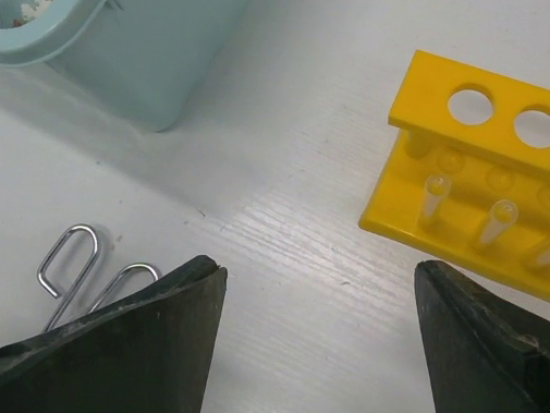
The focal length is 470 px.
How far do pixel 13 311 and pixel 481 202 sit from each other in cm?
31.8

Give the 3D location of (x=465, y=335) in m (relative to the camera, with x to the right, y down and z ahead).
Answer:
(0.041, 0.027, 0.096)

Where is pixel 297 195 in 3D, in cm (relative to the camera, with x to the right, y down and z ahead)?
(1.6, -0.7, 31.4)

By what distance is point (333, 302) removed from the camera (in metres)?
0.29

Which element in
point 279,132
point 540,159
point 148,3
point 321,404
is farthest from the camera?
point 279,132

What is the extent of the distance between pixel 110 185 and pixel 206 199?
7.3cm

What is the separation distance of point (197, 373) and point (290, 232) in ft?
0.61

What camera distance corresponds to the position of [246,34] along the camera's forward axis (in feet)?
1.17

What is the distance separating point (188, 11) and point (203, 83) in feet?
0.23

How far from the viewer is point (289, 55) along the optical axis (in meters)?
0.34

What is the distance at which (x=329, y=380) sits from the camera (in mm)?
279

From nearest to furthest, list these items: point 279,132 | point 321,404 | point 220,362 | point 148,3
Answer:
point 148,3 < point 321,404 < point 220,362 < point 279,132

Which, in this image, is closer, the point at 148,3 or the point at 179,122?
the point at 148,3

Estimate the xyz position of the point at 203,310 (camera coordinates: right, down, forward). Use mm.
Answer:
(-19, 28, 131)

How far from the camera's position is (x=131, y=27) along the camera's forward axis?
24.7 cm

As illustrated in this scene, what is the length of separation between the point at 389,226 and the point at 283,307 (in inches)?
3.29

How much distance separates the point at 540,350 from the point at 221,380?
0.812 feet

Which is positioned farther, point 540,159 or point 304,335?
point 304,335

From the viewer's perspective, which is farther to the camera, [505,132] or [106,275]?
[106,275]

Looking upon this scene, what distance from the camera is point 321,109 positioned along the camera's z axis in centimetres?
32.7

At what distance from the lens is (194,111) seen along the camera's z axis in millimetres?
349

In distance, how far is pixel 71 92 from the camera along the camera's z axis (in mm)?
378

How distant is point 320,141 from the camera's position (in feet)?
1.05
